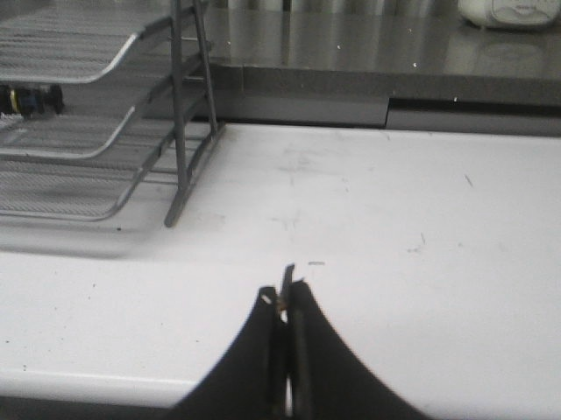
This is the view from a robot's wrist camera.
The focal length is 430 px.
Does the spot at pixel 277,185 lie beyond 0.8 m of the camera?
no
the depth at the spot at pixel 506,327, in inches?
Roughly 13.2 in.
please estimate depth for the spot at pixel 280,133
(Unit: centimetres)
Estimated at 66.6 cm.
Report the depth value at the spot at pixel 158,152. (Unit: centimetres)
It's 42.7 cm away.
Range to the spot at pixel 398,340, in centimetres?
Somewhere near 32.1 cm.
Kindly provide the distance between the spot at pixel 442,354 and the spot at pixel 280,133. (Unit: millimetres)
Roughly 429 mm in a straight line.
